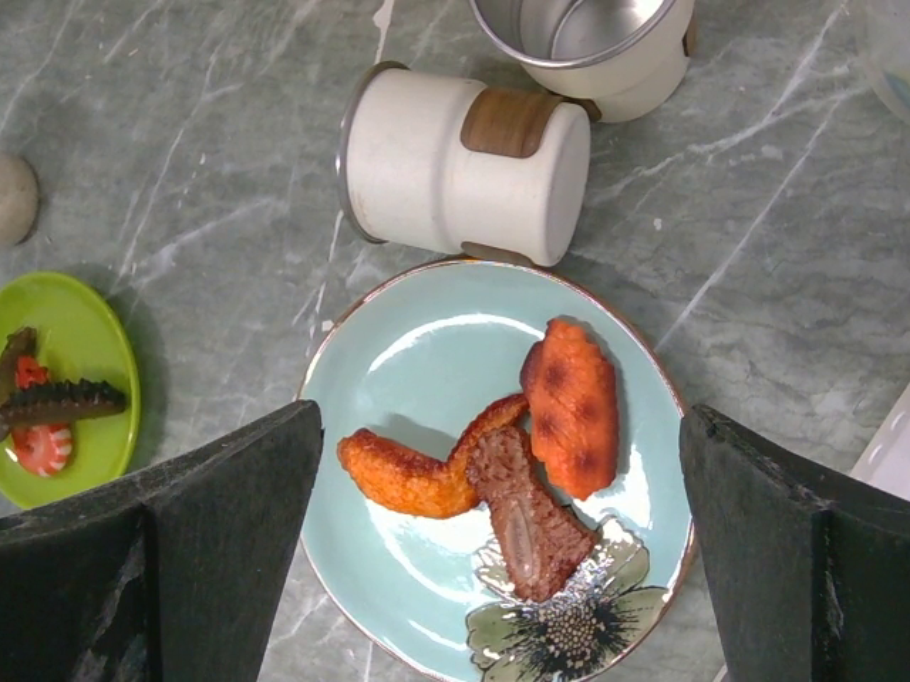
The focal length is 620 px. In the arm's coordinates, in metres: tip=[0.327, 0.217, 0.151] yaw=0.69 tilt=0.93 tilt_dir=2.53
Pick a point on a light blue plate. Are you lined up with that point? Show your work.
Light blue plate: at (417, 361)
Spot straight below the gripper: (605, 385)
Gap right in the picture ≈ -0.095 m
Gap up in the picture ≈ 0.009 m
Picture right, in the arm's axes = (cos(yaw), sin(yaw)) = (cos(0.69), sin(0.69)) = (0.771, 0.637)
Picture up, in the arm's axes = (-sin(yaw), cos(yaw)) = (-0.637, 0.771)
Move = gap right × picture right + gap up × picture up = -0.095 × (0.771, 0.637) + 0.009 × (-0.637, 0.771) = (-0.079, -0.054) m
Target = tip + move = (0.327, 0.217) + (-0.079, -0.054) = (0.248, 0.163) m
Distance to move = √((-0.079)² + (-0.054)²) = 0.096 m
Lined up (within 0.02 m)? 0.096 ≥ 0.02, so no
